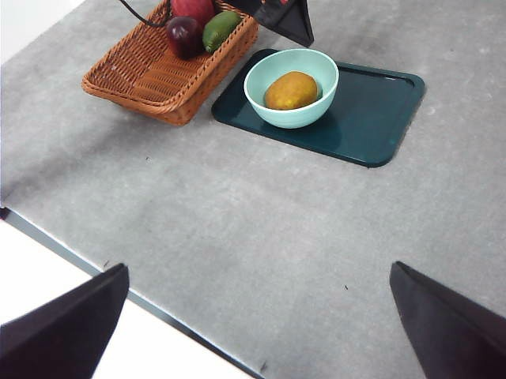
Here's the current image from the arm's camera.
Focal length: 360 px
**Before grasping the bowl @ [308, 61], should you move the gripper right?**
yes

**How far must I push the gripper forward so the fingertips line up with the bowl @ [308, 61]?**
About 404 mm.

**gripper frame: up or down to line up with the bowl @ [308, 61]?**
Up.

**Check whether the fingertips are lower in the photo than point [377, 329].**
No.

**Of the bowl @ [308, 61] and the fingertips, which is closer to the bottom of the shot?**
The fingertips.

